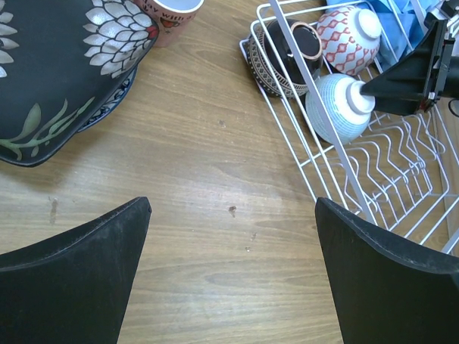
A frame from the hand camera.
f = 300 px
gripper lateral delta to the black square floral plate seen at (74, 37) (cm): left: 15
